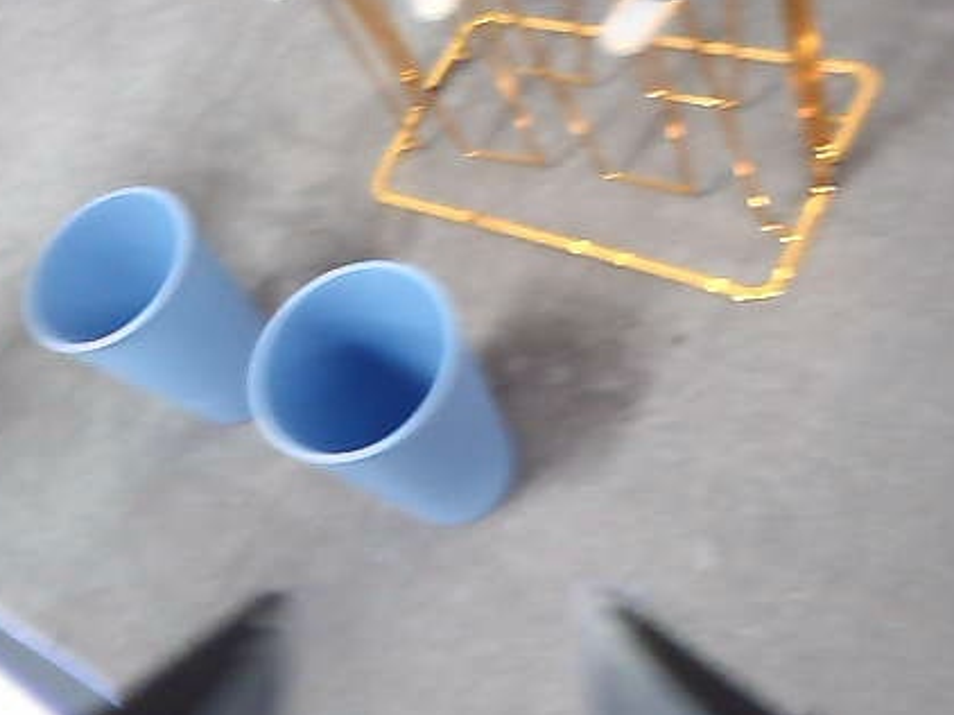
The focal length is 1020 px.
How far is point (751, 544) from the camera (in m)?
0.398
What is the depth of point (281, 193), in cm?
57.9
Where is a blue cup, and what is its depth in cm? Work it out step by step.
Pixel: (369, 385)
Endpoints: (315, 281), (426, 519)
Span in pixels = √((426 - 315)² + (519 - 281)²) = 263 px
True span ≈ 11.0 cm
Distance = focal length × true span / span in pixels = 1020 × 11.0 / 263 = 42.7 cm
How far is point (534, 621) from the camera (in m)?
0.417
